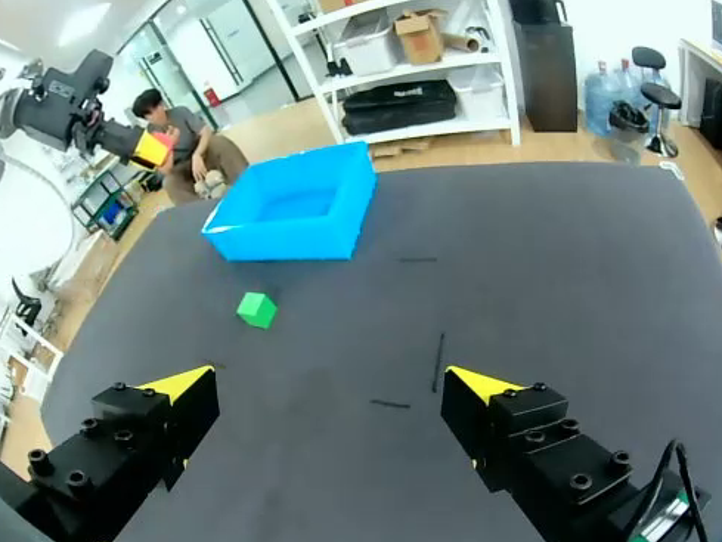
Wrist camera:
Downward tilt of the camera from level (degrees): 47
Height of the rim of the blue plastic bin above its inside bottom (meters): 0.071
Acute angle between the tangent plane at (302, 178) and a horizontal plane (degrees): 84
